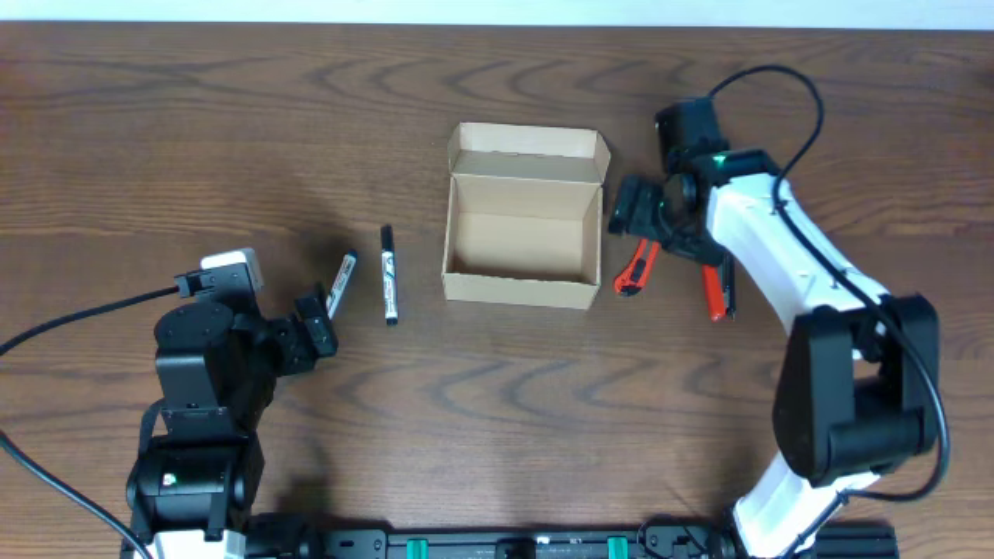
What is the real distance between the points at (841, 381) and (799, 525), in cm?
19.6
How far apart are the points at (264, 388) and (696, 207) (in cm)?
42.0
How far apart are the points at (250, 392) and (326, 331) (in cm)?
10.2
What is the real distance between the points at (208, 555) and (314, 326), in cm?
23.5
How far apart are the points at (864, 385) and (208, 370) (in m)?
0.471
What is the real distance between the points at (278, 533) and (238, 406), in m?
0.181
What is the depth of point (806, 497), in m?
0.550
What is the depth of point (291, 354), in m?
0.660
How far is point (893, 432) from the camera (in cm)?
48.3
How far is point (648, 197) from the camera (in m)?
0.820
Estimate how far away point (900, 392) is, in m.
0.495
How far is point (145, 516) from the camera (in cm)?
49.2
